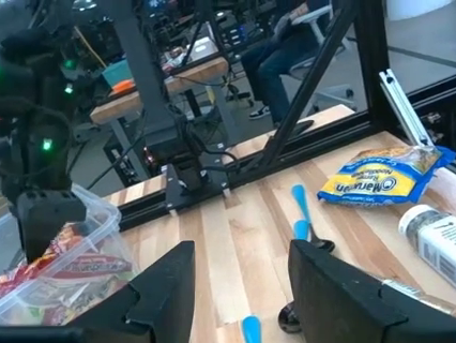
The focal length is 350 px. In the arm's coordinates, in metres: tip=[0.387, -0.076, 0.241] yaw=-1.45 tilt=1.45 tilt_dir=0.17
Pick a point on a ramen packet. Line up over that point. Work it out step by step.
Ramen packet: pixel (382, 178)
Going straight down, the gripper lands: below the picture
Error right in the picture ≈ 0.149 m
Error up in the picture ≈ 0.324 m
Picture right, in the arm's axes = (cos(yaw), sin(yaw)) = (cos(-1.45), sin(-1.45)) = (0.121, -0.993)
Picture up, in the arm's axes = (-sin(yaw), cos(yaw)) = (0.993, 0.121)
Move = error right × picture right + error up × picture up = 0.149 × (0.121, -0.993) + 0.324 × (0.993, 0.121) = (0.340, -0.109) m
Target = tip + move = (0.387, -0.076) + (0.340, -0.109) = (0.727, -0.185) m
Length of the move = √(0.340² + (-0.109)²) = 0.357 m
Lined up to begin with (within 0.02 m)? 0.357 ≥ 0.02, so no
